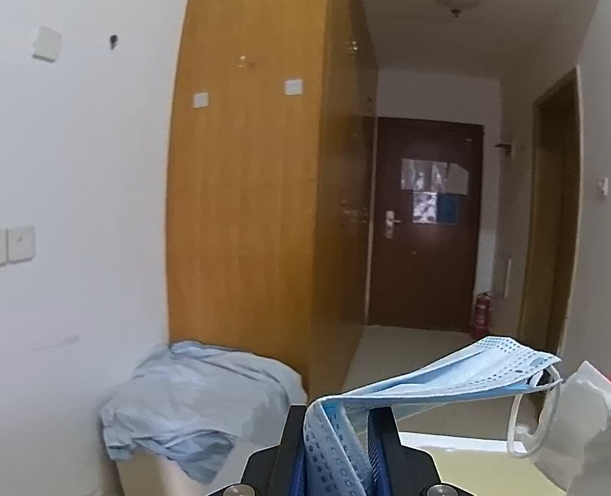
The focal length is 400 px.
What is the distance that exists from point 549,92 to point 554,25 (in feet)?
1.618

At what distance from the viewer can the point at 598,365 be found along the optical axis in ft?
4.574

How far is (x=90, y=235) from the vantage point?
1.094 m

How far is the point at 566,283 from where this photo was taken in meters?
1.944

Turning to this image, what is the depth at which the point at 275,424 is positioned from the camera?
1204mm

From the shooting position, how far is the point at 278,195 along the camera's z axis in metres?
1.408

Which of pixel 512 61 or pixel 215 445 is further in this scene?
pixel 512 61

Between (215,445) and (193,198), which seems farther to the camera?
(193,198)

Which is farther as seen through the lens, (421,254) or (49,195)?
(421,254)

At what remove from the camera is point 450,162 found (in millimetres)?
3633

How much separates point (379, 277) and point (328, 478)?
12.585ft

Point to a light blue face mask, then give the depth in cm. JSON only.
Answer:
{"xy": [440, 373], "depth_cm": 12.8}

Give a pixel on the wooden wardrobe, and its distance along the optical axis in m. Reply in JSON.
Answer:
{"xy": [256, 132], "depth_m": 1.409}

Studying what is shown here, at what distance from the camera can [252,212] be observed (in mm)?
1433

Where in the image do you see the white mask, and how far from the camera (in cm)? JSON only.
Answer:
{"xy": [610, 446], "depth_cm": 11.9}

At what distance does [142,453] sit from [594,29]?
2634mm

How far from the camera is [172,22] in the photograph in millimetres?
1375

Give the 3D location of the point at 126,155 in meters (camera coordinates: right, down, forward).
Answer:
(-0.599, -0.326, 1.247)

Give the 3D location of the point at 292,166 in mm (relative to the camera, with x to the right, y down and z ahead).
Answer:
(-48, -283, 1389)

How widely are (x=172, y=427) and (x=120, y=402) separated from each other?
0.752 ft
